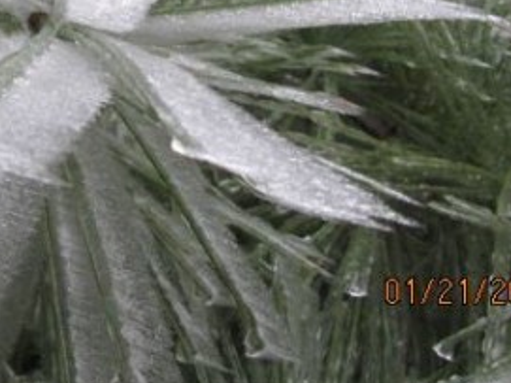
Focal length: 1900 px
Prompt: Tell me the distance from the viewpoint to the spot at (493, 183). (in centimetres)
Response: From the viewpoint of this photo, the spot at (493, 183) is 44 centimetres away.

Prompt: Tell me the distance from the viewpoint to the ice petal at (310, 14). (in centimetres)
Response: From the viewpoint of this photo, the ice petal at (310, 14) is 37 centimetres away.

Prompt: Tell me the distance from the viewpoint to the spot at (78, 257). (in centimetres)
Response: From the viewpoint of this photo, the spot at (78, 257) is 38 centimetres away.

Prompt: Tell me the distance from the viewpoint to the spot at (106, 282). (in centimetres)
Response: From the viewpoint of this photo, the spot at (106, 282) is 37 centimetres away.

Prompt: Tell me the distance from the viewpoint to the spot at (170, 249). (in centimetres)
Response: From the viewpoint of this photo, the spot at (170, 249) is 39 centimetres away.

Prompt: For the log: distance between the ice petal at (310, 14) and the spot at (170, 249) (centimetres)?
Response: The real-world distance between the ice petal at (310, 14) and the spot at (170, 249) is approximately 6 centimetres.

